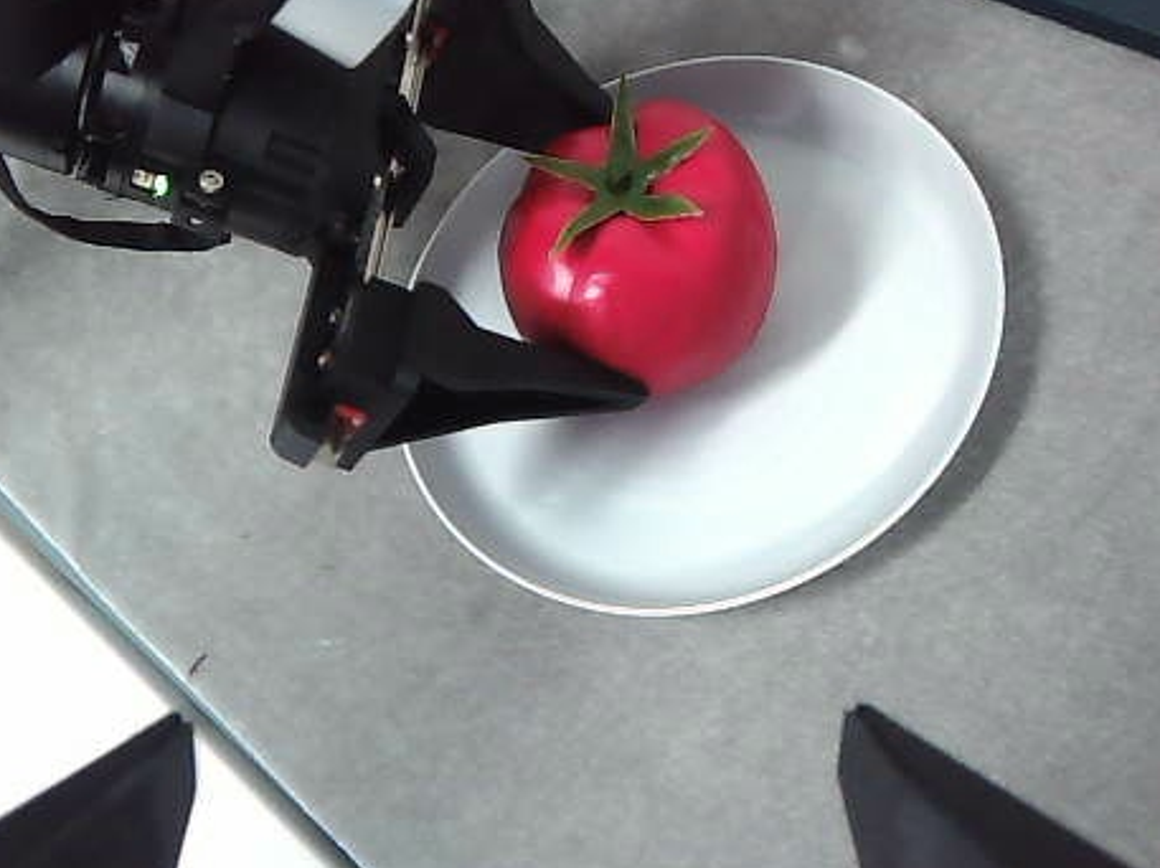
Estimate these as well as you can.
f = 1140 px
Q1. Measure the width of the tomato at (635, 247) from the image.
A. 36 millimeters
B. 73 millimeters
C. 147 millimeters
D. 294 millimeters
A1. B.

